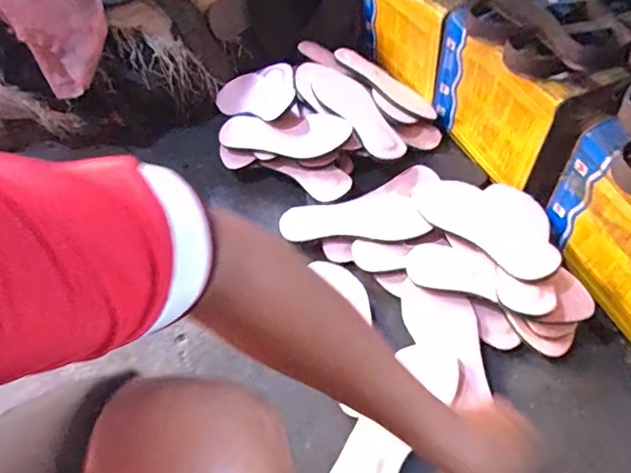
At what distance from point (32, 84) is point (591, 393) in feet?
3.399

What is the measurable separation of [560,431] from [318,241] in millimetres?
419

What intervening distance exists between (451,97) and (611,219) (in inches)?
14.34

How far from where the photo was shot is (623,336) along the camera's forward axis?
2.297 ft

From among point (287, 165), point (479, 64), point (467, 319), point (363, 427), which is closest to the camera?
point (363, 427)

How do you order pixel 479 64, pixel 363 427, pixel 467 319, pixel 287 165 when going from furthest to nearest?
pixel 287 165 → pixel 479 64 → pixel 467 319 → pixel 363 427

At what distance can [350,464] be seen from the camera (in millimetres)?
594

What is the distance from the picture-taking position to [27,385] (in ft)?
1.146

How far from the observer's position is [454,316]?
0.693 meters

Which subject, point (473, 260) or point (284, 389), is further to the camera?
point (473, 260)

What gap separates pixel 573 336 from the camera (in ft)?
2.208

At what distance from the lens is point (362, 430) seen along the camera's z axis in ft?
2.019

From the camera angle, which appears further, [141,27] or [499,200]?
[141,27]

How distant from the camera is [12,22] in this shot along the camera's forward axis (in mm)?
821

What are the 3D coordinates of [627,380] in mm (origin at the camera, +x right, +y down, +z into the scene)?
(411, 190, 663)

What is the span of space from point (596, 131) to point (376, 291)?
0.357m

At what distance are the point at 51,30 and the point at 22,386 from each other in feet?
2.356

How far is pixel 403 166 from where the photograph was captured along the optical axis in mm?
899

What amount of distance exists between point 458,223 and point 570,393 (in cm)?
27.1

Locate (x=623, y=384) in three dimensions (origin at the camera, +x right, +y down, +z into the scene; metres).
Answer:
(0.404, 0.194, 0.661)

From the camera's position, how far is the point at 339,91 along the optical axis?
89.6 cm

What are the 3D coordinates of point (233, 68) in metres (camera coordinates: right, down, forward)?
(-0.185, -0.380, 1.108)

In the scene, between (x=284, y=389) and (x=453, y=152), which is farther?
(x=453, y=152)
